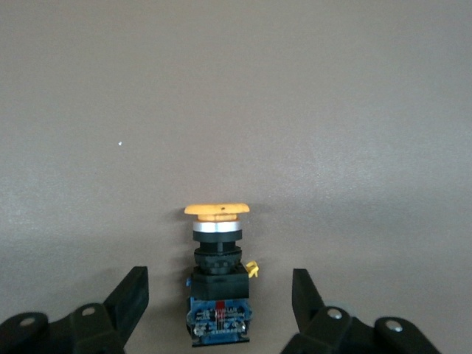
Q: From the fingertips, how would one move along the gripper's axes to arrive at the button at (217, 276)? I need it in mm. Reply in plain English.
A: 1 millimeter left, 9 millimeters up and 5 millimeters back.
